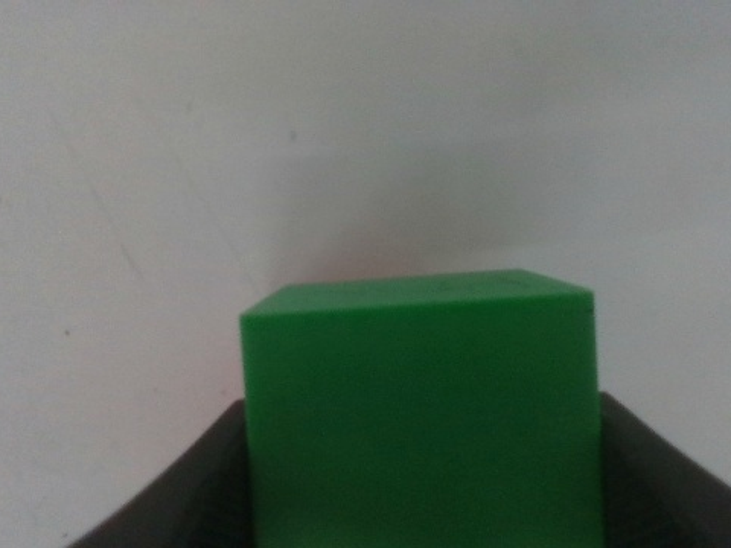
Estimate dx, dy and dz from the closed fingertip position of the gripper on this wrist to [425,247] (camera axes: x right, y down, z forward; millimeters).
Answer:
(9, -39, 92)

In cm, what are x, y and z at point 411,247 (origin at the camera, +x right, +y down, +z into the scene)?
(1.4, -0.8, 21.1)

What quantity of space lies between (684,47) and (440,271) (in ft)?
0.35

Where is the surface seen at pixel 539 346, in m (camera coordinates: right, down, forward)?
(0.028, 0.012, 0.111)

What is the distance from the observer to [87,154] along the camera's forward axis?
0.20 metres

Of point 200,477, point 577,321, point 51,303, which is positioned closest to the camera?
point 200,477

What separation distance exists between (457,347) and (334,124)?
0.389ft

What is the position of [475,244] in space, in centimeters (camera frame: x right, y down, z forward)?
(3.4, -0.9, 21.2)

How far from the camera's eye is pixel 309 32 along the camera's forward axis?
210 millimetres

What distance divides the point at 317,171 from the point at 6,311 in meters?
0.10

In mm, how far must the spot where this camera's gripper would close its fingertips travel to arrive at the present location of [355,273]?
96

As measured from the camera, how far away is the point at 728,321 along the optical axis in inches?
8.38

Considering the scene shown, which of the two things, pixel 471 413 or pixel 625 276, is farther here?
pixel 625 276

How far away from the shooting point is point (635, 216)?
0.696 ft

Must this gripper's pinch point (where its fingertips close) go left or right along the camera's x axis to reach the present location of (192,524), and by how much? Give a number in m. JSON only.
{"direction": "left", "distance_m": 0.030}

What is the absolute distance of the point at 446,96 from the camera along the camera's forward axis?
0.21 m

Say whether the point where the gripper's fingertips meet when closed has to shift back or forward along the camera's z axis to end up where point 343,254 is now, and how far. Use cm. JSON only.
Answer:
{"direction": "forward", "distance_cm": 9.0}

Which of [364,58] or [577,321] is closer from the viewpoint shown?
[577,321]

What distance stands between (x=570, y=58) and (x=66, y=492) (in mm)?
198

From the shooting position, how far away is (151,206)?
0.663 feet

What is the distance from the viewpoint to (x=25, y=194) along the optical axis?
200 mm

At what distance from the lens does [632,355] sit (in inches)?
8.31

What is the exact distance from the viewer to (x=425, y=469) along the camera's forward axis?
0.11 meters

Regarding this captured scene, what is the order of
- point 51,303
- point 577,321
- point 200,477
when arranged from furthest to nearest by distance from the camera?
point 51,303 > point 577,321 > point 200,477

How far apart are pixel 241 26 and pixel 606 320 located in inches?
5.62
